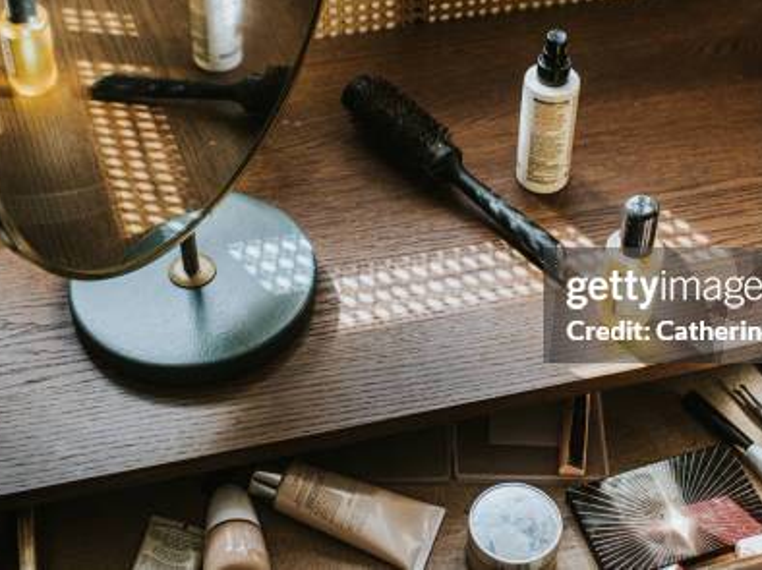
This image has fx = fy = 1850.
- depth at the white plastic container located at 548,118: 1.3 metres
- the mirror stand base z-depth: 1.3 metres
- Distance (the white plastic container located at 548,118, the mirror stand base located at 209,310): 0.3 metres
